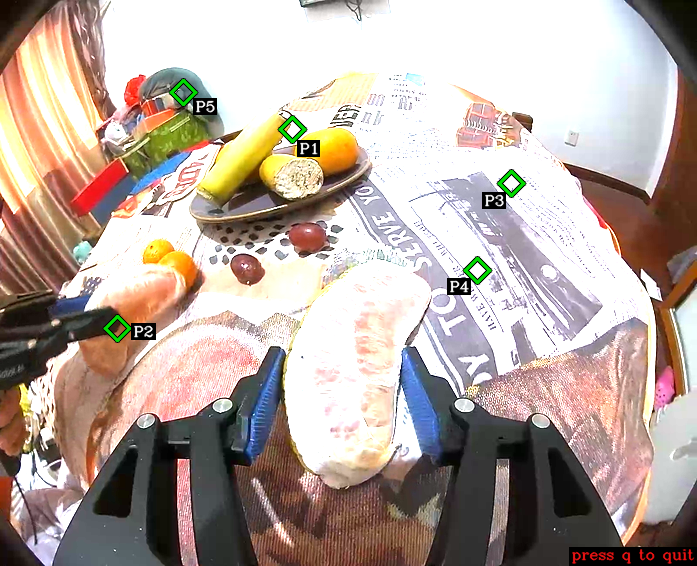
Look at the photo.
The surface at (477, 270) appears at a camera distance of 151mm.
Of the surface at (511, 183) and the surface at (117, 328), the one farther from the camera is the surface at (511, 183).
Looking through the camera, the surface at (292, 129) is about 406mm away.
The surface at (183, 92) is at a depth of 1071mm.
